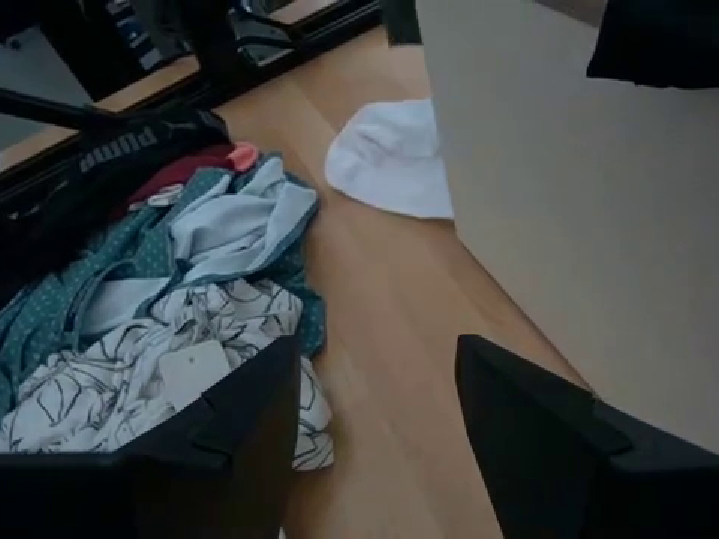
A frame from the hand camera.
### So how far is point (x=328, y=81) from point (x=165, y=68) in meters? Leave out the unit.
0.286

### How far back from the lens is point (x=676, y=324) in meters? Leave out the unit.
0.173

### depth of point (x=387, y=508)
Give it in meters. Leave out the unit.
0.259

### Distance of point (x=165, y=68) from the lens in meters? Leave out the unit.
0.680

